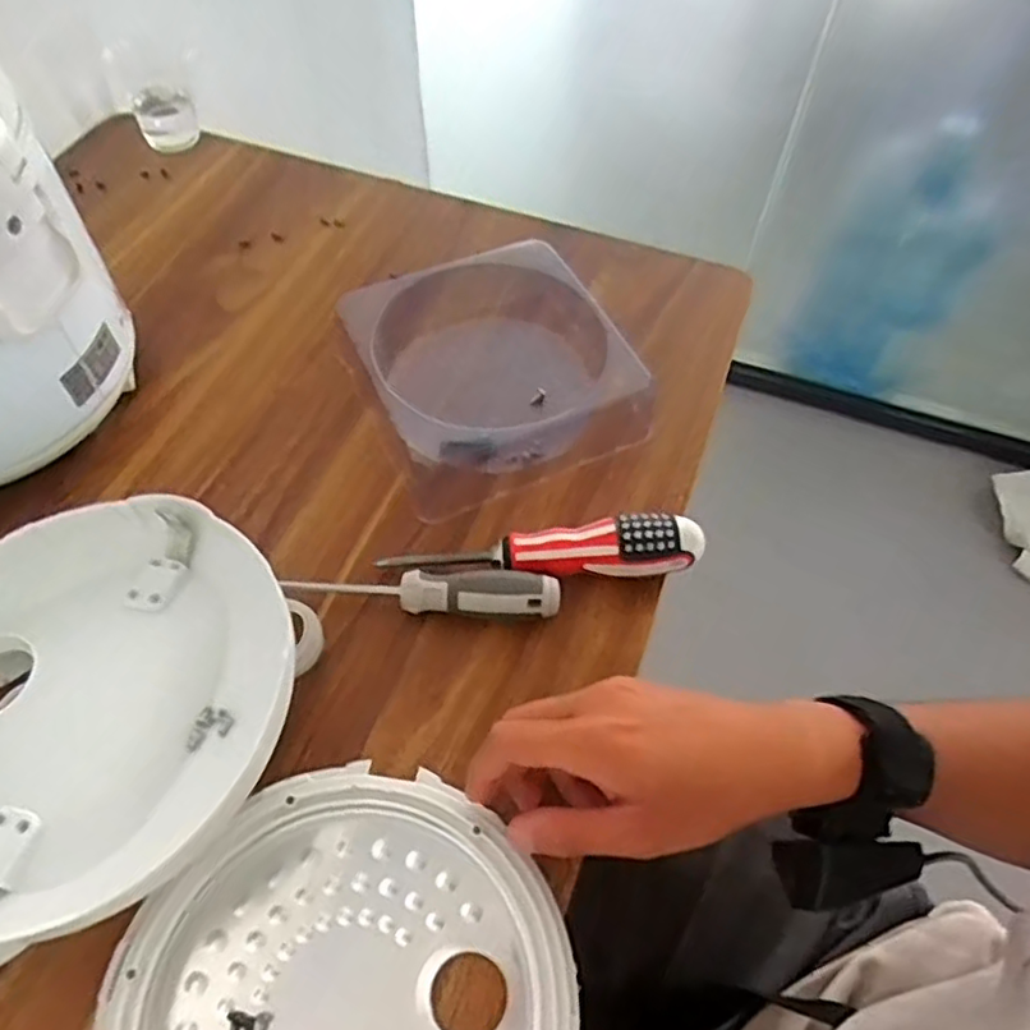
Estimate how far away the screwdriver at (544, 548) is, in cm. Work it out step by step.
Edge pixels: (382, 559), (702, 557)
True span across the line of sight ≈ 18.5 cm
Span in pixels = √((702 − 382)² + (559 − 557)²) = 320 px
Focal length ≈ 760 px
Depth = focal length × true span / span in pixels = 760 × 18.5 / 320 = 43.9 cm
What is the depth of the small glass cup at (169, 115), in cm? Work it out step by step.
Edge pixels: (166, 84), (166, 154)
True span across the line of sight ≈ 6.3 cm
Span in pixels = 154 − 84 = 70 px
Depth = focal length × true span / span in pixels = 760 × 6.3 / 70 = 68.4 cm
